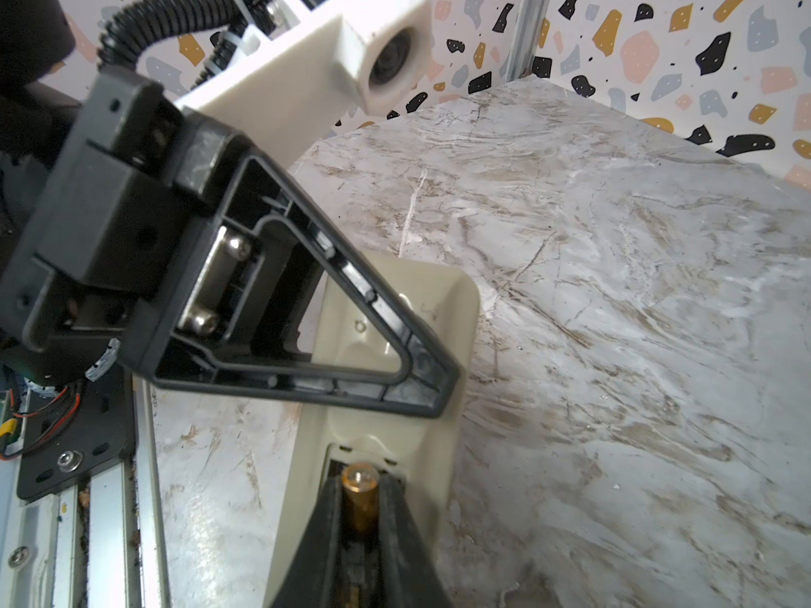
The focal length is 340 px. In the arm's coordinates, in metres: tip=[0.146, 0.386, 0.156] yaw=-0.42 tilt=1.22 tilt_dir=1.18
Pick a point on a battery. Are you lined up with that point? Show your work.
Battery: pixel (359, 497)
Going straight down, the gripper lands at: (357, 495)
Gap right in the image ≈ 0.002 m
Gap up in the image ≈ -0.004 m
Image right, in the arm's axes = (cos(yaw), sin(yaw)) = (cos(-0.42), sin(-0.42)) = (0.913, -0.408)
Image up, in the arm's axes = (-sin(yaw), cos(yaw)) = (0.408, 0.913)
Move = gap right × image right + gap up × image up = 0.002 × (0.913, -0.408) + (-0.004) × (0.408, 0.913) = (0.000, -0.004) m
Target = tip + move = (0.146, 0.386) + (0.000, -0.004) = (0.146, 0.382) m
Length of the move = √(0.000² + (-0.004)²) = 0.004 m
Lined up (within 0.02 m)? 0.004 < 0.02, so yes
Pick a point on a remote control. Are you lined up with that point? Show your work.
Remote control: pixel (448, 295)
Going straight down, the gripper lands at: (357, 495)
Gap right in the image ≈ 0.029 m
Gap up in the image ≈ 0.043 m
Image right, in the arm's axes = (cos(yaw), sin(yaw)) = (cos(-0.42), sin(-0.42)) = (0.913, -0.408)
Image up, in the arm's axes = (-sin(yaw), cos(yaw)) = (0.408, 0.913)
Move = gap right × image right + gap up × image up = 0.029 × (0.913, -0.408) + 0.043 × (0.408, 0.913) = (0.044, 0.027) m
Target = tip + move = (0.146, 0.386) + (0.044, 0.027) = (0.190, 0.413) m
Length of the move = √(0.044² + 0.027²) = 0.052 m
Lined up (within 0.02 m)? 0.052 ≥ 0.02, so no
